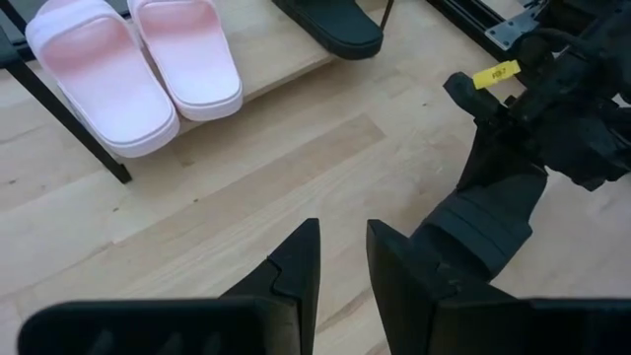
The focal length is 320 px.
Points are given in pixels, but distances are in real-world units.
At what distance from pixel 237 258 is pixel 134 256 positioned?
10.4 centimetres

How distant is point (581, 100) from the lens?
25.9 cm

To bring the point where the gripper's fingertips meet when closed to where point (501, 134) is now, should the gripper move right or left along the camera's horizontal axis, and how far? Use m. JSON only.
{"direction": "right", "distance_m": 0.164}

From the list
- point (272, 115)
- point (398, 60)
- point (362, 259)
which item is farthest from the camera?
point (398, 60)

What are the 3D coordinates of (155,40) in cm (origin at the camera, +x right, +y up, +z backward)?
(-18.9, 16.2, -36.6)

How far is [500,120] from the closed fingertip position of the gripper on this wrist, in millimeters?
257

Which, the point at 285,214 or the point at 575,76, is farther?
the point at 285,214

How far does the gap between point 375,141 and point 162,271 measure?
0.991 ft

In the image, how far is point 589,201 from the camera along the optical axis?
442 millimetres

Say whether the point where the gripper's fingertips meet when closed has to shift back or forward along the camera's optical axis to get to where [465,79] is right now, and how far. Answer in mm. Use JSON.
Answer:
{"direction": "forward", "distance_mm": 175}

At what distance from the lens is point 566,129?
25.9 centimetres

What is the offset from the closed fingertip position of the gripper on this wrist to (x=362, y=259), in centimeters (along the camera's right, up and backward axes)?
(4.0, -7.0, -25.1)

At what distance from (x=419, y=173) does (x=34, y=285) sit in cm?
44.0

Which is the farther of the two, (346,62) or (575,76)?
(346,62)

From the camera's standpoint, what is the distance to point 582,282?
38.5 cm

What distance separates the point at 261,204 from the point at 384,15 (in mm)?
414

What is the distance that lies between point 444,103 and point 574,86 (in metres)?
0.237

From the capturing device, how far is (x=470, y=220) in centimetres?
34.3

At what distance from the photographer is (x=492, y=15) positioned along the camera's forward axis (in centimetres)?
57.8

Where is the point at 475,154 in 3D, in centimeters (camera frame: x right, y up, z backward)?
(16.8, 2.8, -33.8)

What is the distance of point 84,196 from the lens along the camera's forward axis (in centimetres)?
35.0

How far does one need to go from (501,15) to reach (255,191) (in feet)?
1.870

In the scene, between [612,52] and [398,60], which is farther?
[398,60]

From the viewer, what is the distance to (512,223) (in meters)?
0.342

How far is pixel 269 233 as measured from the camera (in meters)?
0.360

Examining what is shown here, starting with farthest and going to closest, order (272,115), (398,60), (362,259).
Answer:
(398,60) → (272,115) → (362,259)

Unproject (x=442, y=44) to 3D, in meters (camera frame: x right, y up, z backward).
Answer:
(0.217, 0.238, -0.554)
